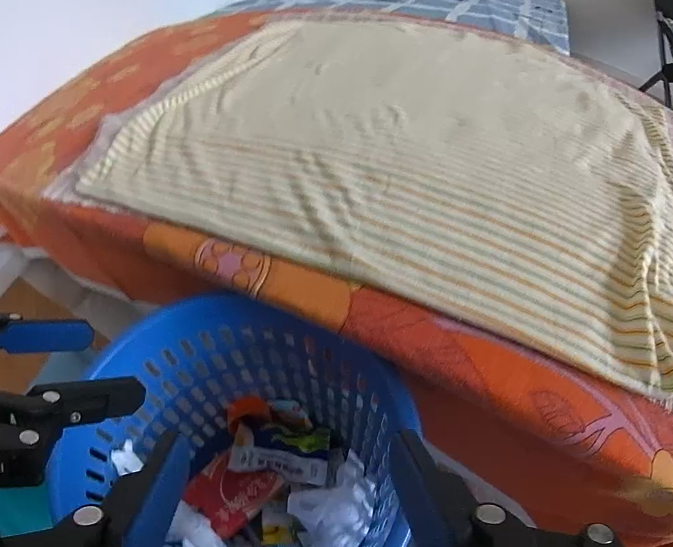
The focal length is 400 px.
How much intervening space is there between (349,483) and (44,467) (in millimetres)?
229

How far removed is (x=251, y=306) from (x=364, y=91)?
0.756 feet

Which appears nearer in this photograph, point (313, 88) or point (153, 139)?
point (153, 139)

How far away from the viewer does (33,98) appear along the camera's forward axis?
25.67 inches

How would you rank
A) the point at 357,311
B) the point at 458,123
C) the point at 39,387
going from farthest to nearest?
the point at 458,123 → the point at 357,311 → the point at 39,387

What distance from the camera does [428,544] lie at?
0.074 meters

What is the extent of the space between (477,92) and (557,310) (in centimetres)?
25.5

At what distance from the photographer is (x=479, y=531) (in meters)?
0.066

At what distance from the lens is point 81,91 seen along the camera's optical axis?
59.3cm

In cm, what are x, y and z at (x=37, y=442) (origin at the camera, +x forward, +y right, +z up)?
(9.0, -9.3, -5.0)

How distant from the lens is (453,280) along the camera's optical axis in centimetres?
21.6

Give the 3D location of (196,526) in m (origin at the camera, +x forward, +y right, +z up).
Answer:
(0.242, -0.103, -0.189)

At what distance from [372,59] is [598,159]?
263 mm

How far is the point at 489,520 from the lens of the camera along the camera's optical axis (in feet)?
0.224

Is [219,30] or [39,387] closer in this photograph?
[39,387]

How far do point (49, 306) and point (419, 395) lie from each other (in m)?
0.768

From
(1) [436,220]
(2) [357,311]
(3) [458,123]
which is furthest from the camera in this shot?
(3) [458,123]

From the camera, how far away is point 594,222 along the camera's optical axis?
236mm

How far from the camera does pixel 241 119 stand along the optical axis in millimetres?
339

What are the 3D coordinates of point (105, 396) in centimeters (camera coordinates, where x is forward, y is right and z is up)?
(13.9, -9.5, -4.9)

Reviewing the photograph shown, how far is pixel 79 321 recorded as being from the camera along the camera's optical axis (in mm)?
188

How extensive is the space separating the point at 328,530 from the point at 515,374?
0.188 metres
